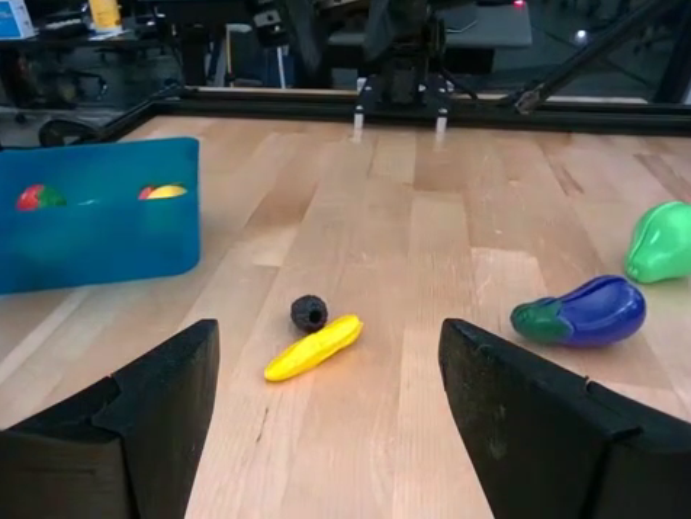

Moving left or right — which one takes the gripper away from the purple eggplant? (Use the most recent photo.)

left

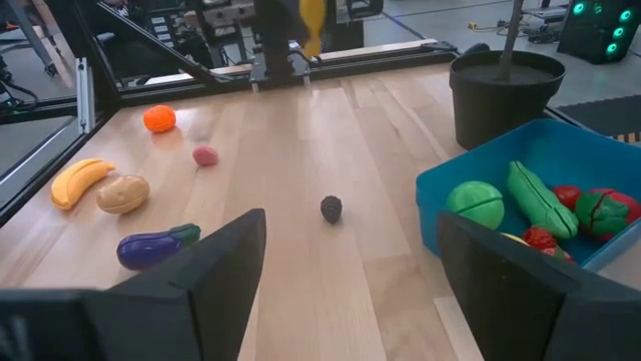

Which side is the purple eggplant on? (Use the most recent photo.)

left

